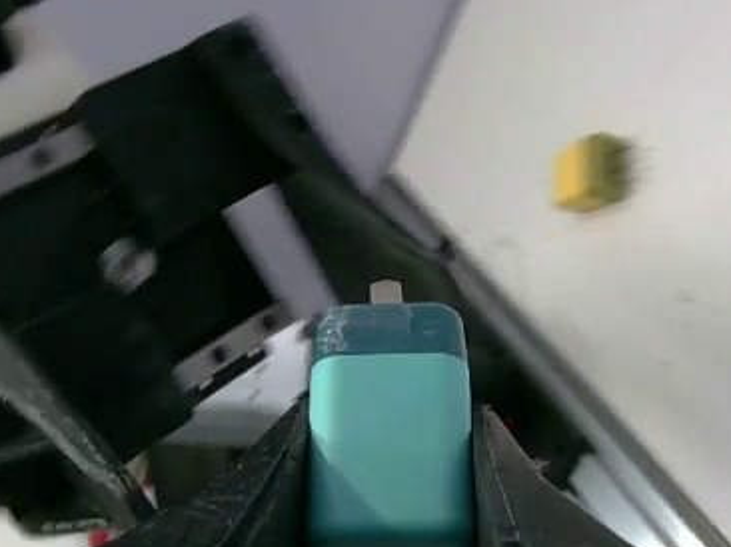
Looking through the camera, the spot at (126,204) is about 25 cm away.
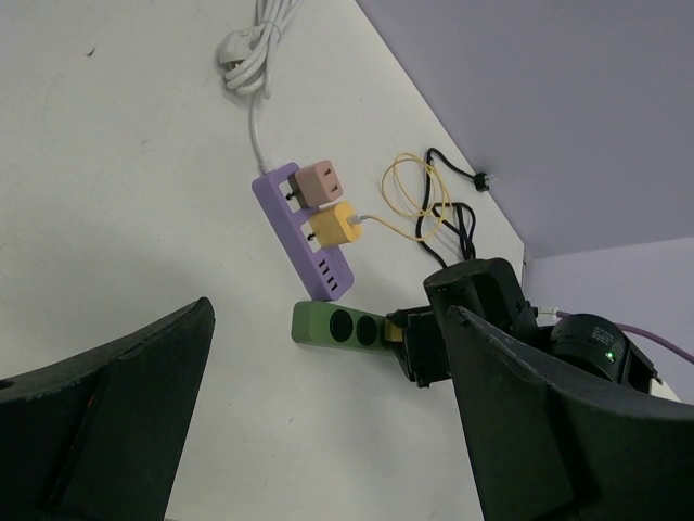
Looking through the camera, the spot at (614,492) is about 6 cm away.
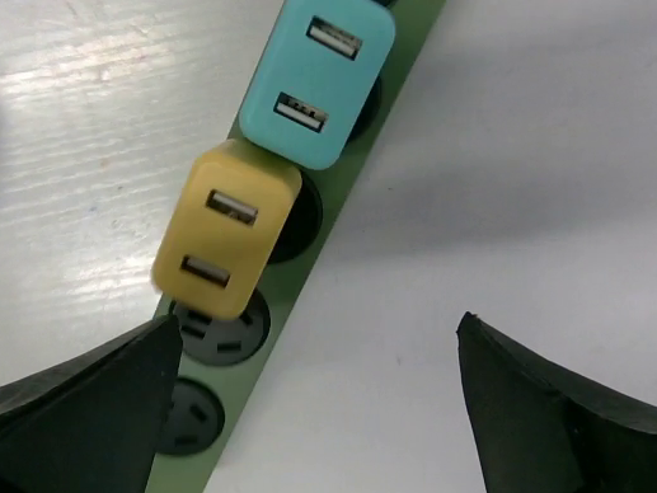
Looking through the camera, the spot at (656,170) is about 22 cm away.
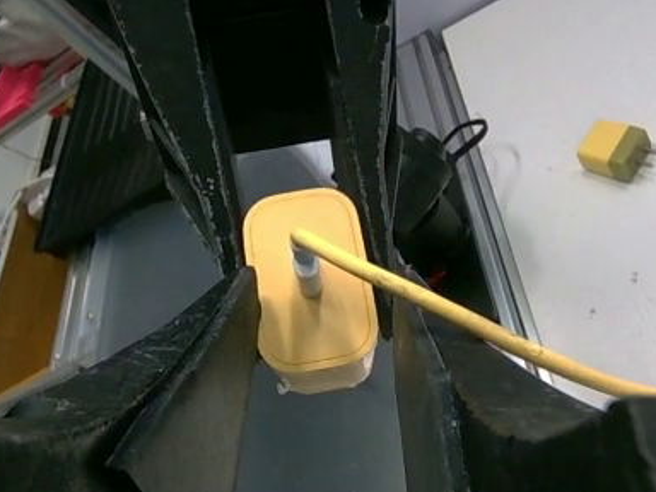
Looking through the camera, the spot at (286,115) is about 21 cm away.
